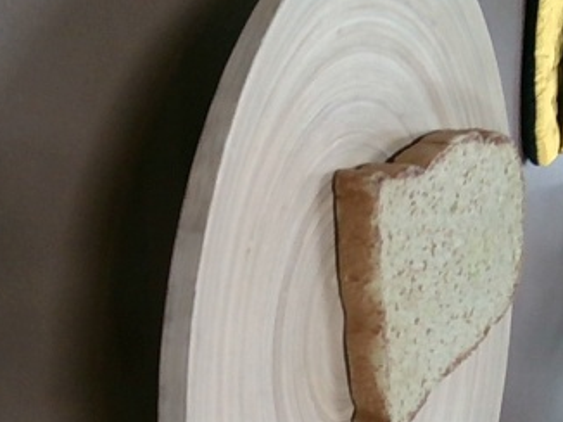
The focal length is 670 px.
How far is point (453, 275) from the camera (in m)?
0.306
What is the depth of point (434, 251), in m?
0.287
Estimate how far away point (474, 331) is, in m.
0.333
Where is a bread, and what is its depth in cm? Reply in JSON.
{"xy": [430, 220], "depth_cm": 28.2}
